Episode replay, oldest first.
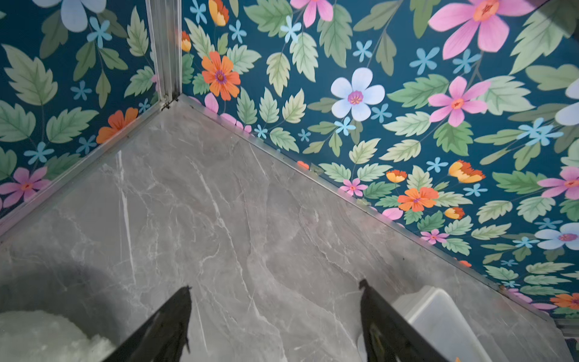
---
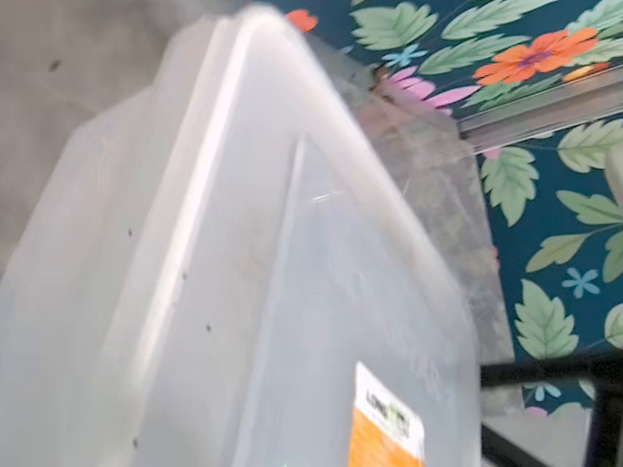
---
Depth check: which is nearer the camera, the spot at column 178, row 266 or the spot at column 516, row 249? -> the spot at column 178, row 266
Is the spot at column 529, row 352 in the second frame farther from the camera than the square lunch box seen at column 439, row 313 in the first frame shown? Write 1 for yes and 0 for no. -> 1
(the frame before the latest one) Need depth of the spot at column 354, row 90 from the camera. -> approx. 35.9 cm
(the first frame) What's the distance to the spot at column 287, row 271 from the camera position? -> approx. 34.7 cm
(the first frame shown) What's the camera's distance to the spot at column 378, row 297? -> approx. 8.3 cm
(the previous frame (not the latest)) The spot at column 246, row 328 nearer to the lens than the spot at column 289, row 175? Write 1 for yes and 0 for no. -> 1
